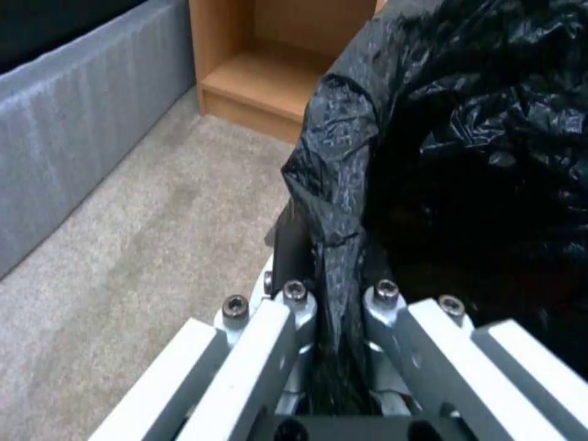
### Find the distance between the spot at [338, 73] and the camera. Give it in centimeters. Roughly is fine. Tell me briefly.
Estimated at 13 centimetres.

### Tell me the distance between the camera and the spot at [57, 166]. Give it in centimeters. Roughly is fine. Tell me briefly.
About 48 centimetres from the camera.

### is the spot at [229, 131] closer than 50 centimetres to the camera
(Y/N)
N

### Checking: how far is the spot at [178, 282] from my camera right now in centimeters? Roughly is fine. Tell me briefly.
47 centimetres or so.

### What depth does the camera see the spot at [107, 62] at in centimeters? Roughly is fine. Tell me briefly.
53 centimetres from the camera.

